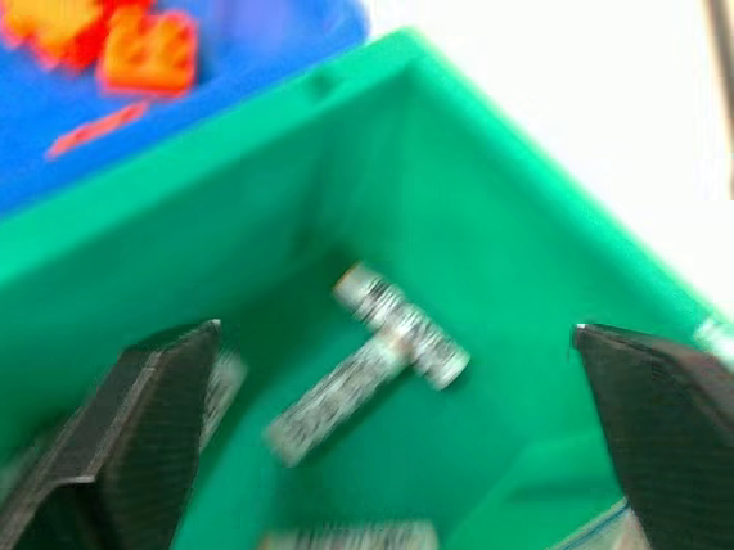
Question: If crop_x is updated from the whitish battery @ (306, 424)'s center x to the orange brick @ (149, 55)'s center x, does the crop move toward the right or left?
Answer: Left

Question: Someone meant to say 'the right one' of the whitish battery @ (306, 424) and the orange brick @ (149, 55), as the camera sees them, but said 'the left one' by mistake. Which did they intend, the whitish battery @ (306, 424) or the orange brick @ (149, 55)?
Answer: The whitish battery

Question: With y pointing up, when moving the mouse from the whitish battery @ (306, 424) to the orange brick @ (149, 55), is the vertical offset positive or negative?
Answer: Positive

